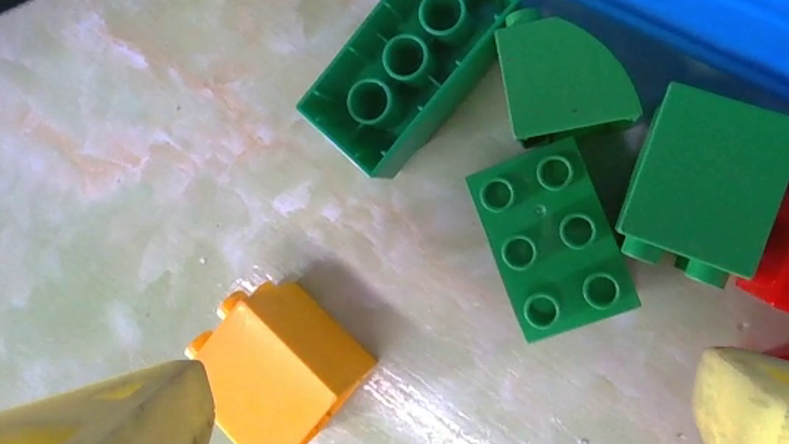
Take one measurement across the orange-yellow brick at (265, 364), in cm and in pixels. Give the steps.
Actual size ≈ 4.0 cm
Edges: (220, 321), (326, 422)
Size in the image = √((326 - 220)² + (422 - 321)²) = 146 px
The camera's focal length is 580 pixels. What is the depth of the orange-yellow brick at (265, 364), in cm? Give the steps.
Depth = focal length · actual size / size in the image = 580 · 4.0 / 146 = 15.9 cm
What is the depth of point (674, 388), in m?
0.161
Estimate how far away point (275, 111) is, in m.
0.193
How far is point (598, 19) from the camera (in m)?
0.172
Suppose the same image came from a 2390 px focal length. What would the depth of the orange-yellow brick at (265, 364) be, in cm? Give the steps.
Depth = focal length · actual size / size in the image = 2390 · 4.0 / 146 = 65.5 cm
